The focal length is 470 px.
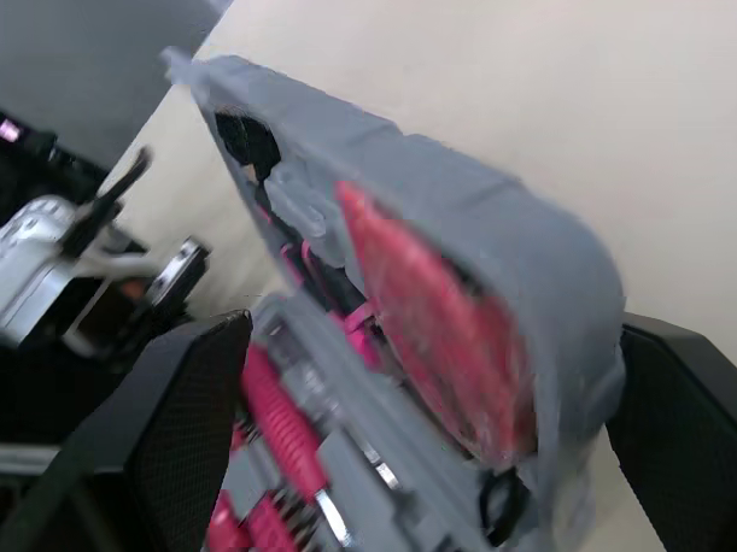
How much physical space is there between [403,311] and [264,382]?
16.8 cm

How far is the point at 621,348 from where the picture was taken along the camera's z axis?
0.08 m

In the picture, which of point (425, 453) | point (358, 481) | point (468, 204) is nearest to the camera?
point (468, 204)

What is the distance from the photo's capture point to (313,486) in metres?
0.20

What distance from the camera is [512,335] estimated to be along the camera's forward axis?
0.07 metres

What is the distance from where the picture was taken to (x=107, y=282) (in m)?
0.23

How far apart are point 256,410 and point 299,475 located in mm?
47

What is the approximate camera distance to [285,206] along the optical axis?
0.511 ft

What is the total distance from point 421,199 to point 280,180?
9.5cm

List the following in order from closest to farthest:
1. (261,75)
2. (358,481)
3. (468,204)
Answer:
(468,204), (261,75), (358,481)

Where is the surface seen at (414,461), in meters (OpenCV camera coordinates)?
(0.017, 0.067, 0.171)

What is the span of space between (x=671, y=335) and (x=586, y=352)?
0.058 feet

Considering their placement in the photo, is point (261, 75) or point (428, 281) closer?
point (428, 281)

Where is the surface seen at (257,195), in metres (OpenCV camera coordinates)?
(-0.043, -0.031, 0.183)

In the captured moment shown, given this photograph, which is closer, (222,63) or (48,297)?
(222,63)

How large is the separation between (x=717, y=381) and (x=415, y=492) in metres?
0.13

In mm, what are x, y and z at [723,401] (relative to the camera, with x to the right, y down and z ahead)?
(46, 16, 60)

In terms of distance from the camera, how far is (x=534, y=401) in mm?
68

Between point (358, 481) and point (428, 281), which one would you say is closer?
point (428, 281)

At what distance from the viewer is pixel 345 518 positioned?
0.19m

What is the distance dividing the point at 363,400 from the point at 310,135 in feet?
0.41

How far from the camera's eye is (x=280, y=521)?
0.20 metres

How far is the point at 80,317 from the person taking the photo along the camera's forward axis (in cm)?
22.2
